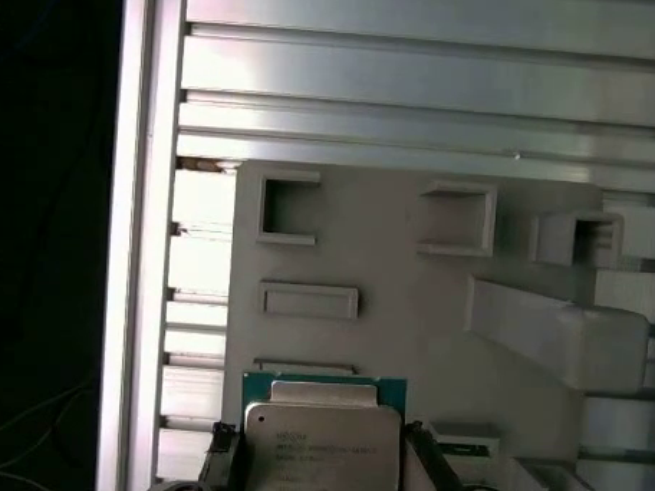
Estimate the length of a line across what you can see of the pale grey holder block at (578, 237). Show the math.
True span ≈ 4.7 cm
Edges: (531, 234), (620, 241)
Span in pixels = √((620 - 531)² + (241 - 234)²) = 89 px
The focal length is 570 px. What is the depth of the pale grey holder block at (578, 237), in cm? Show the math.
Distance = focal length · true span / span in pixels = 570 · 4.7 / 89 = 30.1 cm
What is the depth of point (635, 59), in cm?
33.5
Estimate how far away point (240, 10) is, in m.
0.336
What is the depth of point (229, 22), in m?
0.336
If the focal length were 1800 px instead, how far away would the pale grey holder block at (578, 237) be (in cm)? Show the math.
Distance = focal length · true span / span in pixels = 1800 · 4.7 / 89 = 95.1 cm
